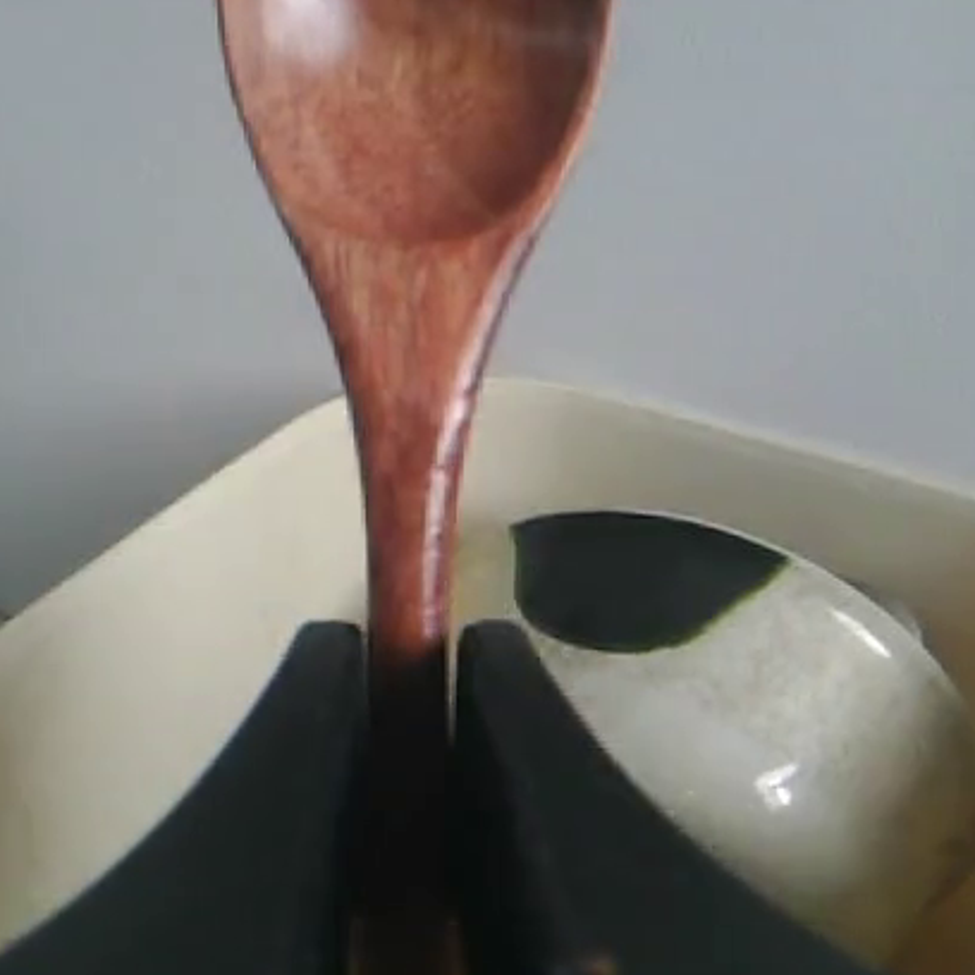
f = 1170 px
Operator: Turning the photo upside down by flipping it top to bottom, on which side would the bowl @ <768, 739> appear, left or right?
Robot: right
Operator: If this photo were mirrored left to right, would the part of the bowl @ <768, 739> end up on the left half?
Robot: yes
